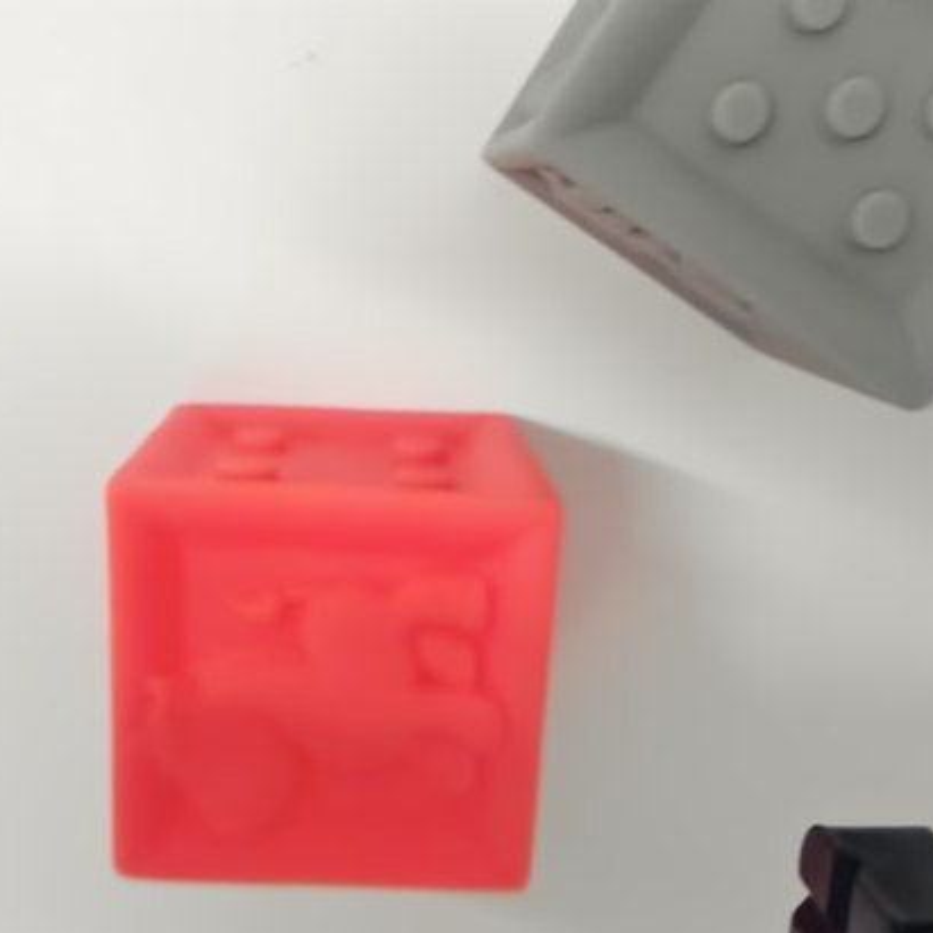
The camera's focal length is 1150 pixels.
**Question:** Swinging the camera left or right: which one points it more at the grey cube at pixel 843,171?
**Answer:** right

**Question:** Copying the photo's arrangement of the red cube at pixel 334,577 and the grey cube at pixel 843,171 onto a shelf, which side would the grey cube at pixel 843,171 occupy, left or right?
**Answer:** right

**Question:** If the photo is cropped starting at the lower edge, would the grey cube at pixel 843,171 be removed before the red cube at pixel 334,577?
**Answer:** no

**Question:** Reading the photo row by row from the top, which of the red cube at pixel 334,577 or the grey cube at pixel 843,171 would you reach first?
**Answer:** the grey cube

